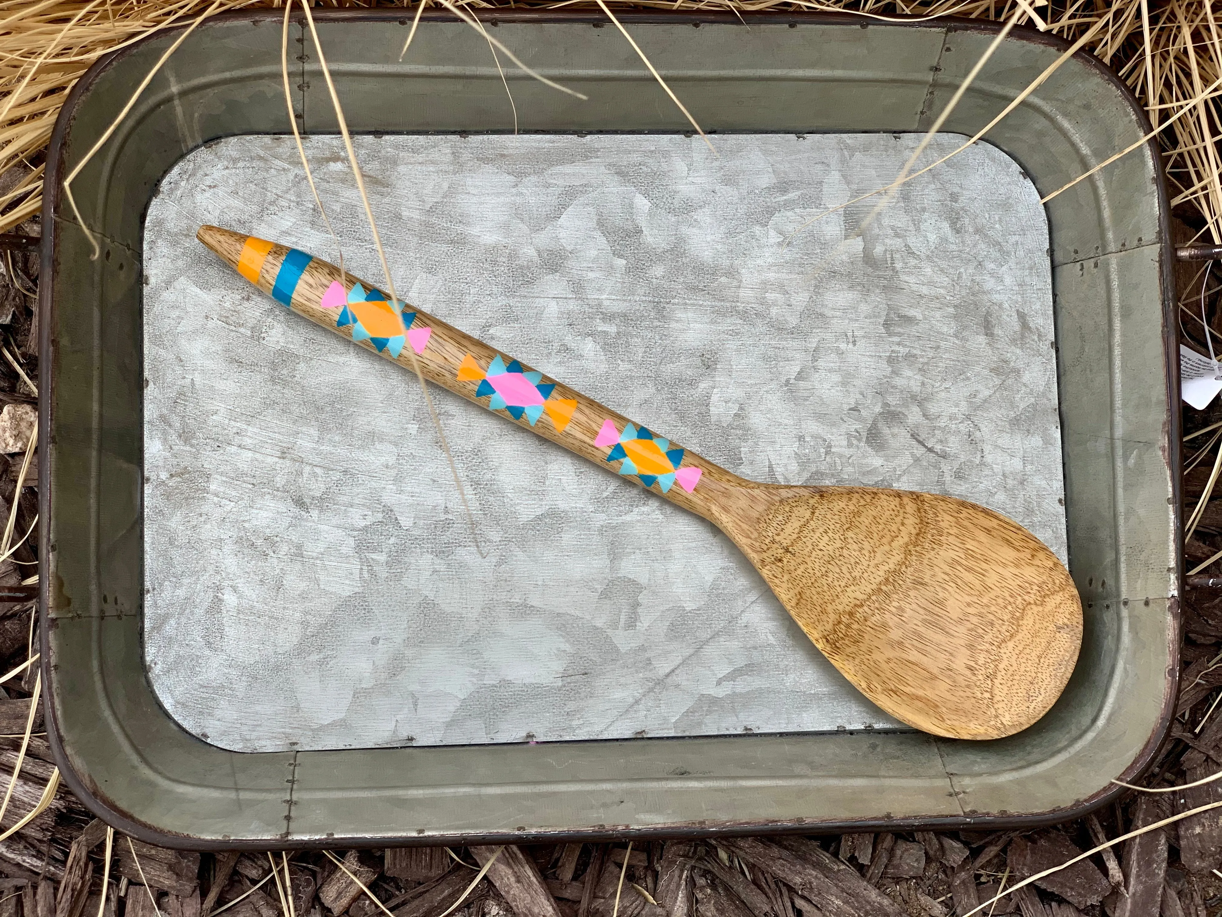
the wooden spoon camera range - 36.1 centimeters
camera depth of the galvanized metal tray - 37.5 centimeters
the galvanized metal tray at (622, 99) / the spoon handle at (472, 369) distance - 10.5 centimeters
